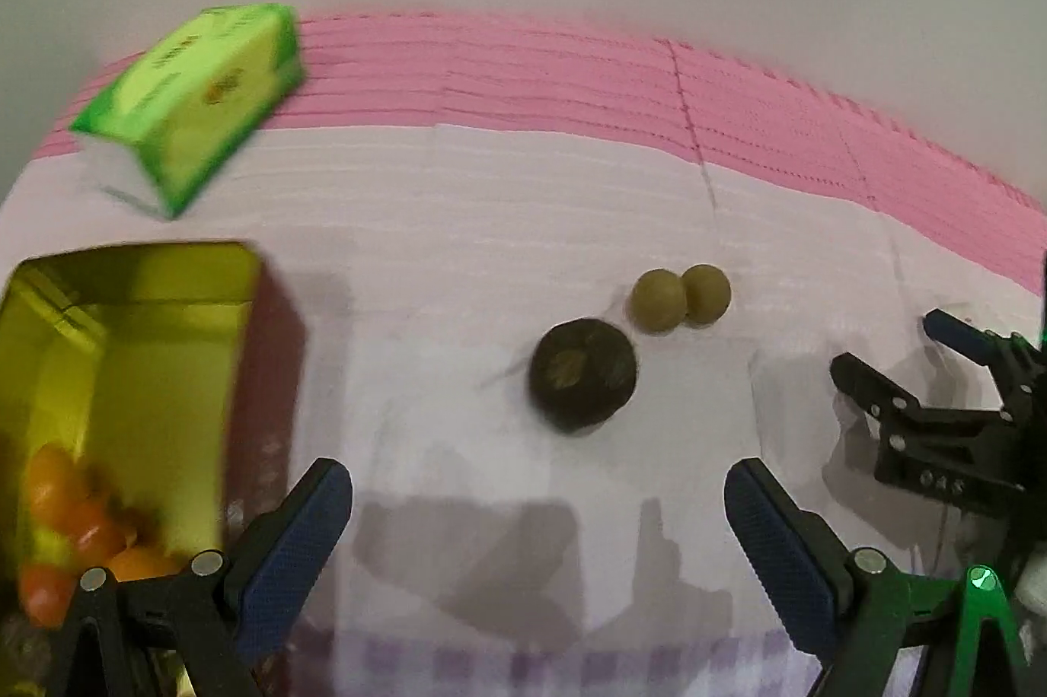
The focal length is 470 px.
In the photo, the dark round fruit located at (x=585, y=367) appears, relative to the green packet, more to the right.
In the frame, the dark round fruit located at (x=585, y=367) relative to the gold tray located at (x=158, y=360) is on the right.
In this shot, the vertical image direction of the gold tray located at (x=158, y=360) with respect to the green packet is down.
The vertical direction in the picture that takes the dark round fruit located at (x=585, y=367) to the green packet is up.
